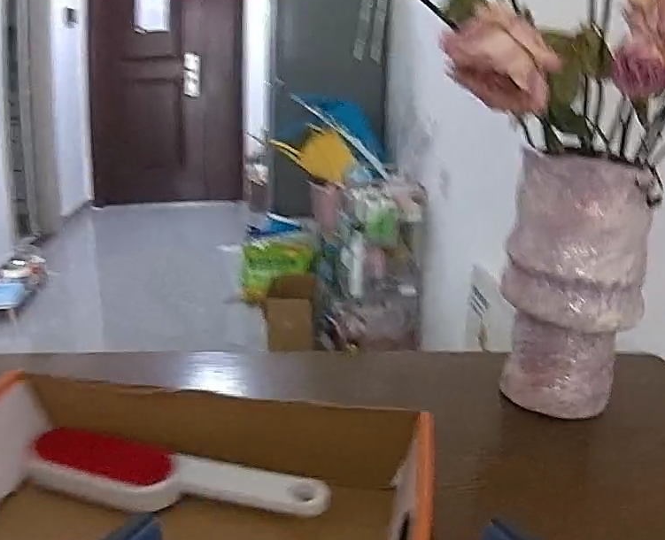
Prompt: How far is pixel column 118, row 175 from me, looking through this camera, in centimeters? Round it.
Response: 474 centimeters

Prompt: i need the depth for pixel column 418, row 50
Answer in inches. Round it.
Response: 93 inches

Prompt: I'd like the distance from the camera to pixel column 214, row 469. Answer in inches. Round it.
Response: 18 inches

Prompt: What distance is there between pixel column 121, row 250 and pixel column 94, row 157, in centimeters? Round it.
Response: 134 centimeters

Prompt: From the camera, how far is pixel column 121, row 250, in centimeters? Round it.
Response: 372 centimeters

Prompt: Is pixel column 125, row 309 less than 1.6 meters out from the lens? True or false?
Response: false

